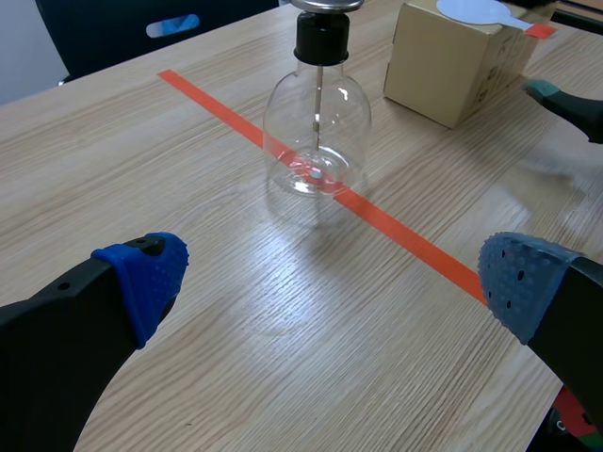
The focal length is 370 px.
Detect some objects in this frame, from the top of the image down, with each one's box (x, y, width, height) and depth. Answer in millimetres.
- cardboard box: [384, 0, 173, 128]; 372 mm
- black chair: [37, 0, 241, 79]; 629 mm
- clear glass bottle: [264, 0, 107, 196]; 278 mm

